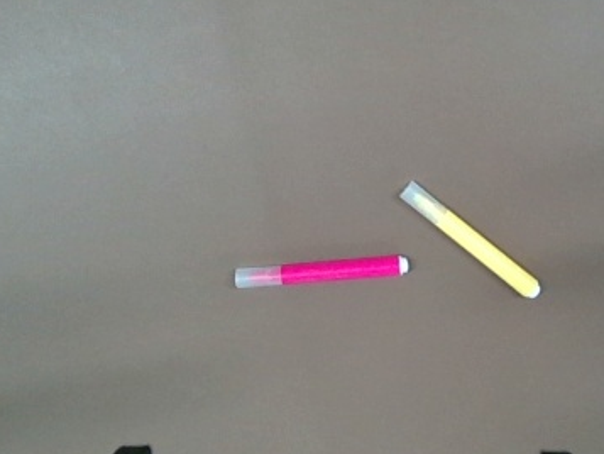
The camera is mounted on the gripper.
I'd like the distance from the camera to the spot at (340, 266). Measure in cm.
51.0
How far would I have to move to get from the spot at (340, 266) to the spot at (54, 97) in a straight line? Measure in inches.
9.7
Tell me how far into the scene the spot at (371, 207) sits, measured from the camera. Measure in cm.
49.8
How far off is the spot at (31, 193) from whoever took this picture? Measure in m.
0.531
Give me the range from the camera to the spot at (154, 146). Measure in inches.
20.1
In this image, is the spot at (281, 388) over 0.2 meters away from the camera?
yes
